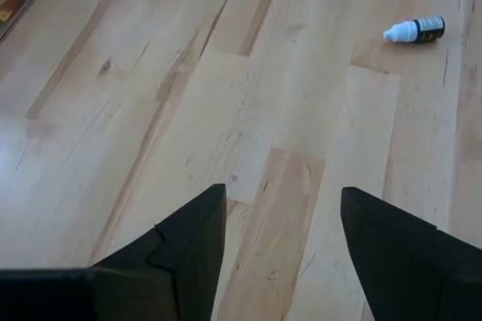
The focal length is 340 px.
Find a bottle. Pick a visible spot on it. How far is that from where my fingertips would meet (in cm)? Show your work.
Where the fingertips would meet: at (285, 199), depth ≈ 11.0 cm
Bottle: at (420, 31), depth ≈ 28.5 cm
Ahead = object depth − fingertip depth = 28.5 − 11.0 = 17.5 cm
Right of the fingertips ≈ 13.0 cm
Down from the fingertips ≈ -11.1 cm
Distance = √(ahead² + right² + down²) = √(17.5² + 13.0² + (-11.1)²) = 24.5 cm
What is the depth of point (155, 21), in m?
0.337
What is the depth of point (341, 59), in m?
0.298
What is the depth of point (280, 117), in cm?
27.8
